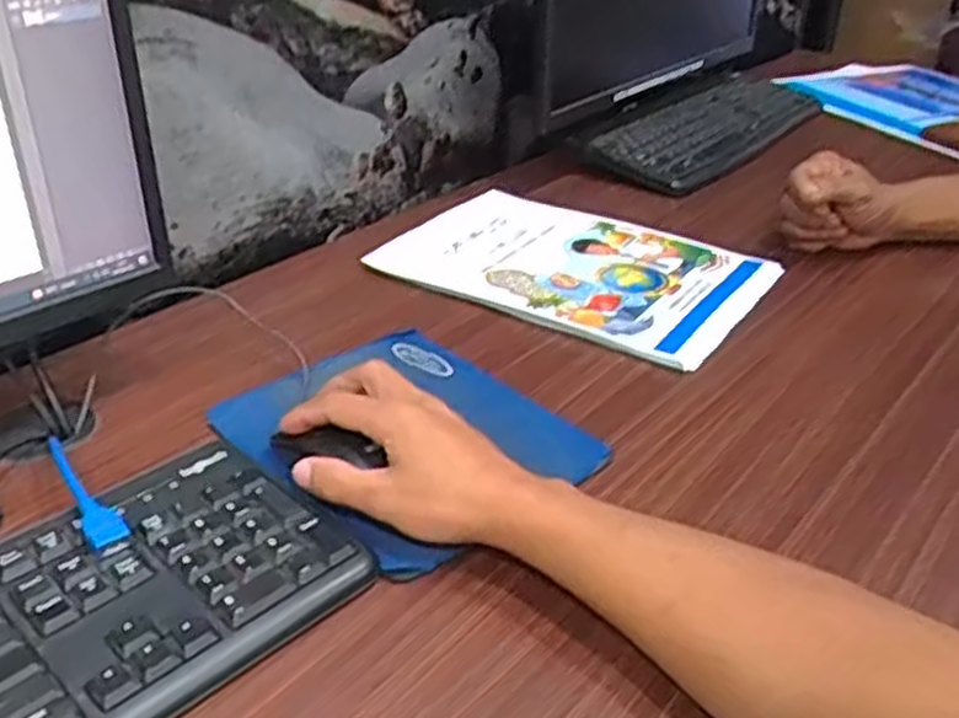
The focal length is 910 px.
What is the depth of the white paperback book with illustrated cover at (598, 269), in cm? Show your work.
Edges: (362, 259), (783, 272)
Actual span ≈ 36.7 cm
Span in the image = √((783 - 362)² + (272 - 259)²) = 421 px
Depth = focal length · actual span / span in the image = 910 · 36.7 / 421 = 79.3 cm
